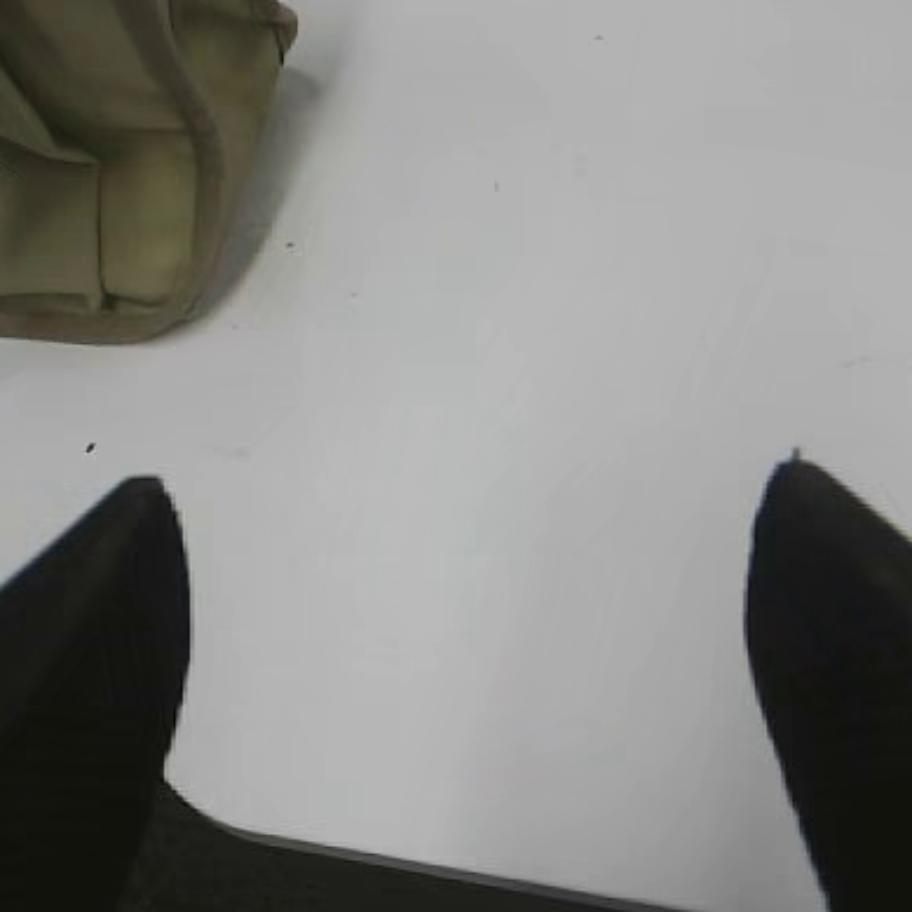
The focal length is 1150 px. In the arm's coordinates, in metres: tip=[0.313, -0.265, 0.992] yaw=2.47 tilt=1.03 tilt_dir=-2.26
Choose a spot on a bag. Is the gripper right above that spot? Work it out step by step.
Bag: pixel (10, 29)
Going straight down, the gripper lands at: (433, 906)
Error right in the image ≈ -0.118 m
Error up in the image ≈ 0.198 m
Image right, in the arm's axes = (cos(yaw), sin(yaw)) = (cos(2.47), sin(2.47)) = (-0.783, 0.622)
Image up, in the arm's axes = (-sin(yaw), cos(yaw)) = (-0.622, -0.783)
Move = error right × image right + error up × image up = -0.118 × (-0.783, 0.622) + 0.198 × (-0.622, -0.783) = (-0.031, -0.228) m
Target = tip + move = (0.313, -0.265) + (-0.031, -0.228) = (0.282, -0.493) m
Distance to move = √((-0.031)² + (-0.228)²) = 0.230 m
Lined up (within 0.02 m)? 0.230 ≥ 0.02, so no
